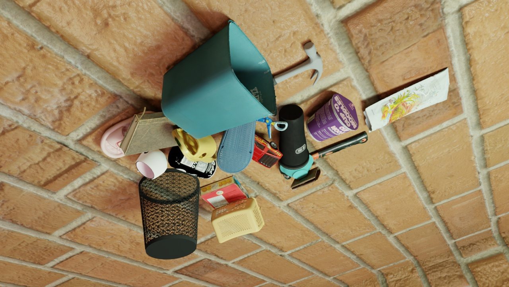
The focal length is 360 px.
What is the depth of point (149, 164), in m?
1.108
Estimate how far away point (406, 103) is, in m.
1.119
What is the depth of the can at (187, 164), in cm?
117.1
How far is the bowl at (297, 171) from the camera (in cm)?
128.0
